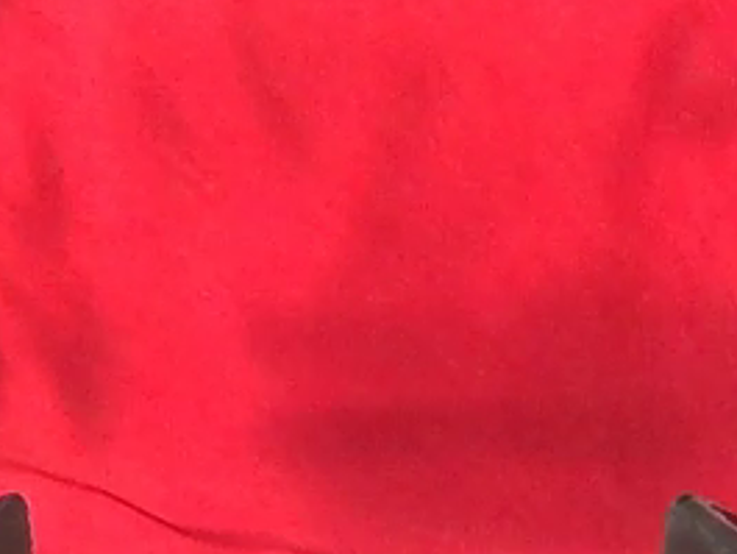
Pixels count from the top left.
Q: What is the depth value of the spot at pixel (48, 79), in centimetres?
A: 18.9
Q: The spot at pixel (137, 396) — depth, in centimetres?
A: 19.7
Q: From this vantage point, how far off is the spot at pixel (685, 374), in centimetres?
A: 18.0
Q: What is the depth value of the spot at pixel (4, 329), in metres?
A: 0.199
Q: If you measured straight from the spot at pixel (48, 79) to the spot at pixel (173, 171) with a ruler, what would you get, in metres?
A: 0.026
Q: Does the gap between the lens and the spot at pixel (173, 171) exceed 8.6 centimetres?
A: yes
